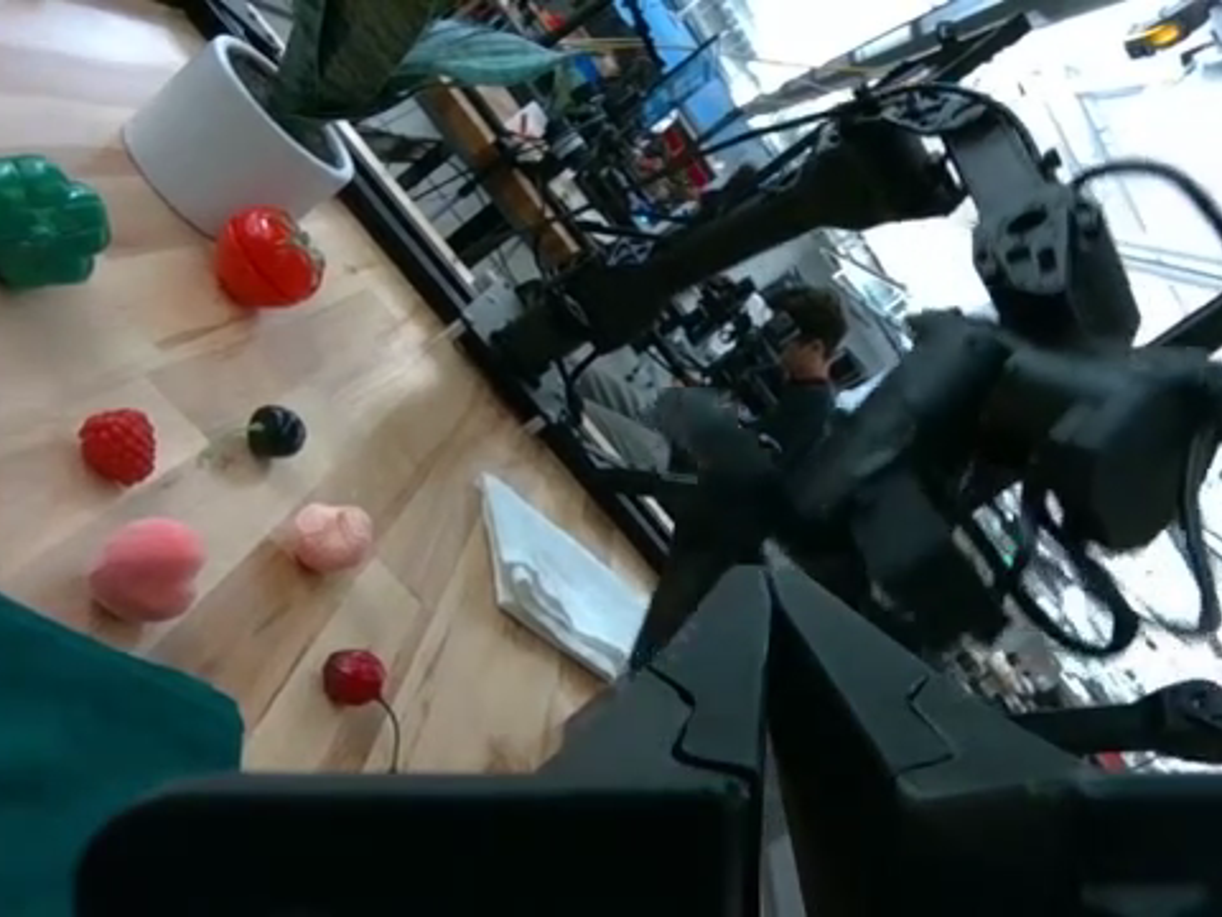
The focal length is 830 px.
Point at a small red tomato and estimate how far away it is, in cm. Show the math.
Location: (271, 263)
Edge pixels: (269, 207), (269, 306)
Apparent size = 306 - 207 = 99 px
Actual size ≈ 5.3 cm
Distance = focal length * actual size / apparent size = 830 * 5.3 / 99 = 44.4 cm
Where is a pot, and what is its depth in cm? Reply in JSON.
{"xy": [220, 156], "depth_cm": 44.2}
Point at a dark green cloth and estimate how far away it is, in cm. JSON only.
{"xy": [44, 727], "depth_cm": 21.5}
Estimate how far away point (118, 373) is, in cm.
33.5
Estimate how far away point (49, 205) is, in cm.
29.9
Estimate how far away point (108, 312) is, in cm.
35.3
